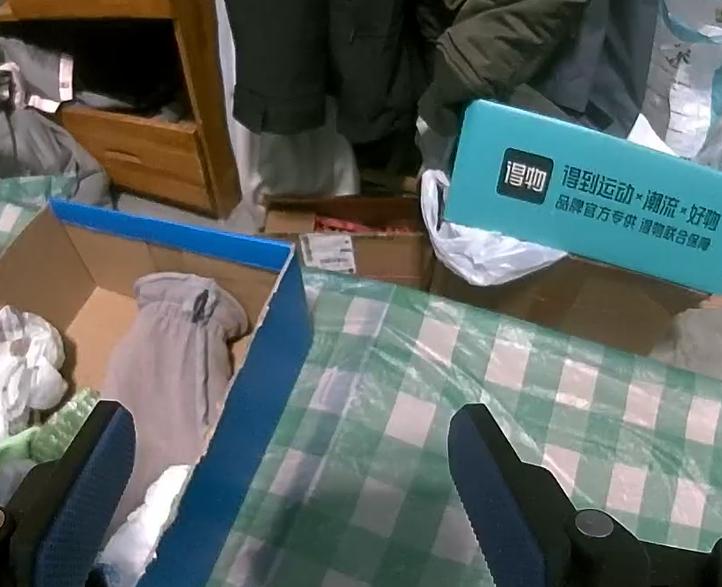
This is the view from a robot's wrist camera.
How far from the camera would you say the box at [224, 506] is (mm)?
I'd estimate 307mm.
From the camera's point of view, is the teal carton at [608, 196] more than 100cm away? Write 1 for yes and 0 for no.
0
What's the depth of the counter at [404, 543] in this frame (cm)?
Approximately 33.7cm.
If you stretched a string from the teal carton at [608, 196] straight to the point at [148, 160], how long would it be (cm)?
Around 78.6cm, point to point.
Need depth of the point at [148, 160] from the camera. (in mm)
It's roughly 936mm from the lens.
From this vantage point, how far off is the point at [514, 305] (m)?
Looks like 0.665m.
